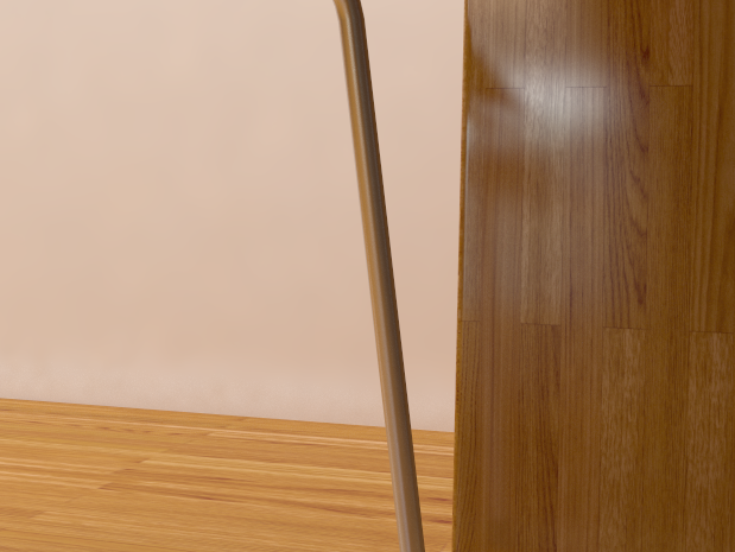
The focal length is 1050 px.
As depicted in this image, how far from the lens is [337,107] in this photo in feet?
4.16

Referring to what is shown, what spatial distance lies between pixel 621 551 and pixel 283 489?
38 centimetres

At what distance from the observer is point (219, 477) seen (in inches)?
38.1

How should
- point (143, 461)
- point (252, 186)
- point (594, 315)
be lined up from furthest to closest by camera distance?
point (252, 186), point (143, 461), point (594, 315)

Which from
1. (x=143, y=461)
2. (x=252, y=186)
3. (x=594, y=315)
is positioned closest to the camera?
(x=594, y=315)

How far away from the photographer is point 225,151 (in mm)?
1308

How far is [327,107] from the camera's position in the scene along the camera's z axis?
1.27 m

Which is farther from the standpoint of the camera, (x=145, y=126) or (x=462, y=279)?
(x=145, y=126)

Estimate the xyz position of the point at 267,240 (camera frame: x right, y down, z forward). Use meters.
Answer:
(-0.12, -0.04, 1.30)

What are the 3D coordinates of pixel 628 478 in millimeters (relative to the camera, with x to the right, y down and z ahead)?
(152, 118, 625)

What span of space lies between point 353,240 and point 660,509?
696 millimetres

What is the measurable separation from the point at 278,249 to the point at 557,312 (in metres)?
0.70

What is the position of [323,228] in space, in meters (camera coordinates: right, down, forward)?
(-0.05, -0.06, 1.28)

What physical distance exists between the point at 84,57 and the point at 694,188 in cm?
96

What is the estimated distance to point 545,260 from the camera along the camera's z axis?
0.64 m

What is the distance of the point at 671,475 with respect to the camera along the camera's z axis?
62 centimetres

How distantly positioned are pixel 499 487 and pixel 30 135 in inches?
37.6

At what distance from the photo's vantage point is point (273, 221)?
1.29m

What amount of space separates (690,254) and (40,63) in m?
1.02

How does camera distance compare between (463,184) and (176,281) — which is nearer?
(463,184)

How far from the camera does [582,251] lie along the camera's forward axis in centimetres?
63

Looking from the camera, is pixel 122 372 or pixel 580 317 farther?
pixel 122 372

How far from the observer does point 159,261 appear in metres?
1.33
